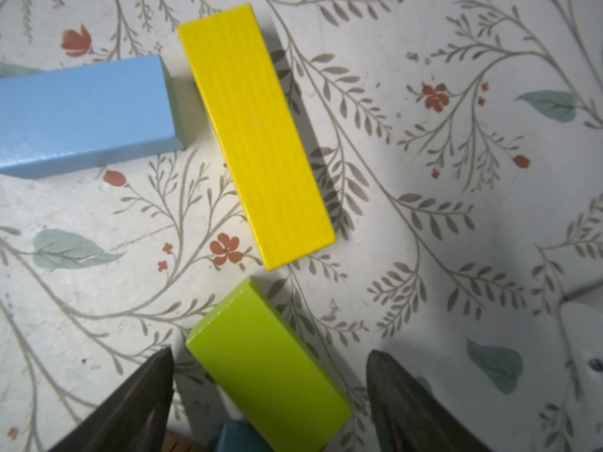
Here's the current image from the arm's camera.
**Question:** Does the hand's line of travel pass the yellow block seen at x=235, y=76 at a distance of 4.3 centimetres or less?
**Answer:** no

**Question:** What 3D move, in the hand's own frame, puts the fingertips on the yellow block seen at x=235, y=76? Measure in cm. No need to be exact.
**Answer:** left by 1 centimetre, up by 9 centimetres, forward by 4 centimetres

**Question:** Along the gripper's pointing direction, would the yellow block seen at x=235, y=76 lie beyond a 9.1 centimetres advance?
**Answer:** no

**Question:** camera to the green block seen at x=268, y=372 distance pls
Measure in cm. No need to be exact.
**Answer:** 9 centimetres

